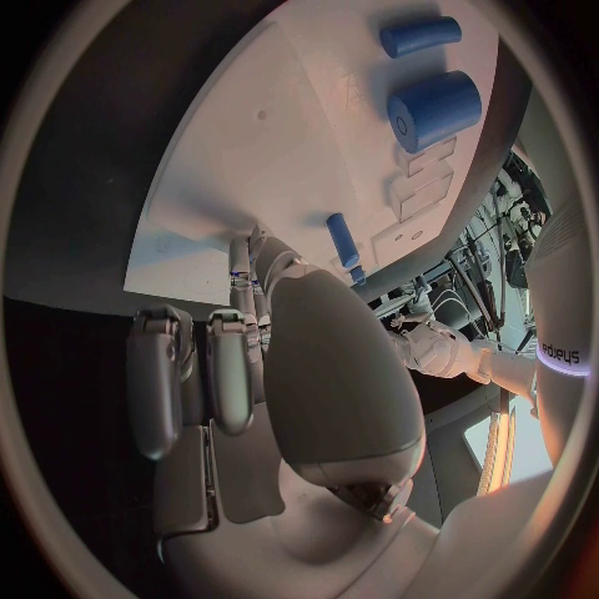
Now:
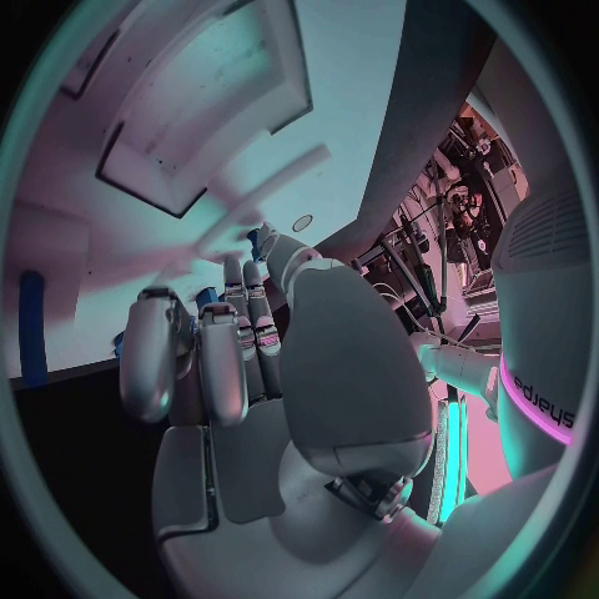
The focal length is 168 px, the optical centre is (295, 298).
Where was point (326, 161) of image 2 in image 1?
[435, 205]
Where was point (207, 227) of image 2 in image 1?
[385, 229]
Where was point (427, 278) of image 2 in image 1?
[488, 294]
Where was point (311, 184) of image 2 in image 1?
[427, 215]
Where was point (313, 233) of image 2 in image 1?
[416, 243]
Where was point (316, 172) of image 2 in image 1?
[430, 210]
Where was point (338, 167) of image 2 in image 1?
[439, 207]
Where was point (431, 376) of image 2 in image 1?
[487, 378]
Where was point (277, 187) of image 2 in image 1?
[417, 216]
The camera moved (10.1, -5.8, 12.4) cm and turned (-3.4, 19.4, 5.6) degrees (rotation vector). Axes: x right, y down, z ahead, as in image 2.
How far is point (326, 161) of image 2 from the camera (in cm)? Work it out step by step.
Match in image 1: (435, 205)
Lens distortion: too large to triangulate
Depth by eye ≈ 10.4 cm
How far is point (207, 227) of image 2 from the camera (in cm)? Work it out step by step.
Match in image 1: (385, 229)
Lens distortion: too large to triangulate
Depth by eye ≈ 10.1 cm
